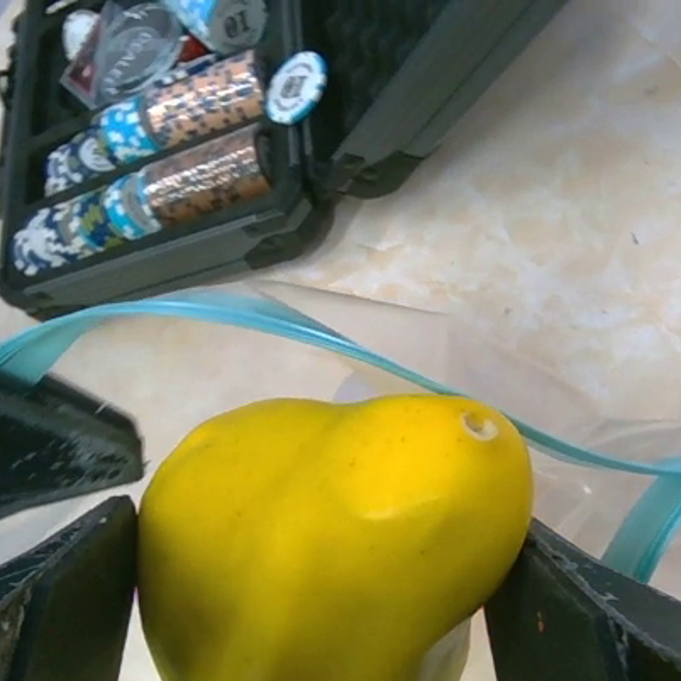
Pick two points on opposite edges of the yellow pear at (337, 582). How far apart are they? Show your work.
Actual size ≈ 6.4 cm
Edges: (139, 578), (497, 587)
Apparent size = sqrt((497 - 139)^2 + (587 - 578)^2) = 358 px
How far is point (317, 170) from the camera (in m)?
0.364
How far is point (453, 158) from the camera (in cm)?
40.5
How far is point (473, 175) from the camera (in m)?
0.397
